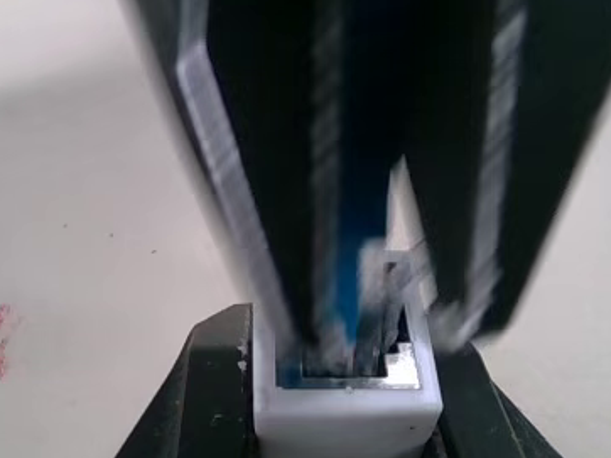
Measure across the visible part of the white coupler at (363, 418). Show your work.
Real span ≈ 1.8 cm
Endpoints: (255, 429), (440, 411)
Apparent span = √((440 - 255)² + (429 - 411)²) = 186 px
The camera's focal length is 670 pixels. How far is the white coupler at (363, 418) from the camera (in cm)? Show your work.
Depth = focal length × real span / apparent span = 670 × 1.8 / 186 = 6.5 cm
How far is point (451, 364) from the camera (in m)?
0.073
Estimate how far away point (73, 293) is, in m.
0.117
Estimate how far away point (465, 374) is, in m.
0.072
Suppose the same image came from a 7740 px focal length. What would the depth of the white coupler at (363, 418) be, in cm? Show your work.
Depth = focal length × real span / apparent span = 7740 × 1.8 / 186 = 74.9 cm
